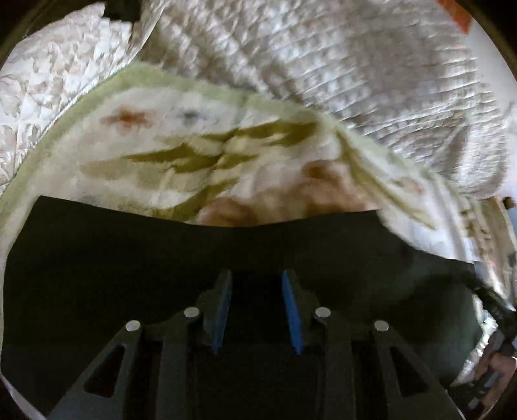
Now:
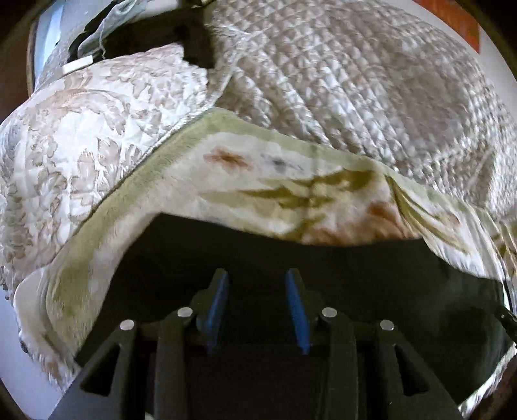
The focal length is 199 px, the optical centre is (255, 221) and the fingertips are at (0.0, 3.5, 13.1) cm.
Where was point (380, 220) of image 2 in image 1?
[317, 184]
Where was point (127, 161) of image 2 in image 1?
[24, 143]
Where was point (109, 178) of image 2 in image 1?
[7, 168]
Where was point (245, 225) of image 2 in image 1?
[120, 202]
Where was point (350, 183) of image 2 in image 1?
[282, 137]
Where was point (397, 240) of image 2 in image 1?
[338, 212]
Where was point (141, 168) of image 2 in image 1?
[35, 148]
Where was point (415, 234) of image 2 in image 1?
[366, 203]
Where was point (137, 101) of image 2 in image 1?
[36, 75]
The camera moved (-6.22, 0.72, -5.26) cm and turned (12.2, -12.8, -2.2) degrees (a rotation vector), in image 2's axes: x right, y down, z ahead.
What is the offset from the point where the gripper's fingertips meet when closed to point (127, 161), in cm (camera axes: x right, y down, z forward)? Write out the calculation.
In image 1: (24, 143)
Lens distortion: too large to triangulate
Depth ≈ 20.9 cm
Right of the camera ≈ -16.5 cm
Down from the camera ≈ -7.8 cm
From the fingertips = (right, down, depth) - fingertips = (-16.5, -7.8, 20.9) - (0.0, 3.5, 13.1) = (-16.5, -11.3, 7.8) cm
Between the fingers? no
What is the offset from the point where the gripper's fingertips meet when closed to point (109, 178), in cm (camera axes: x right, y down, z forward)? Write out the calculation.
In image 1: (7, 168)
Lens distortion: too large to triangulate
Depth ≈ 18.5 cm
Right of the camera ≈ -17.4 cm
Down from the camera ≈ -5.2 cm
From the fingertips = (right, down, depth) - fingertips = (-17.4, -5.2, 18.5) - (0.0, 3.5, 13.1) = (-17.4, -8.7, 5.4) cm
Between the fingers? no
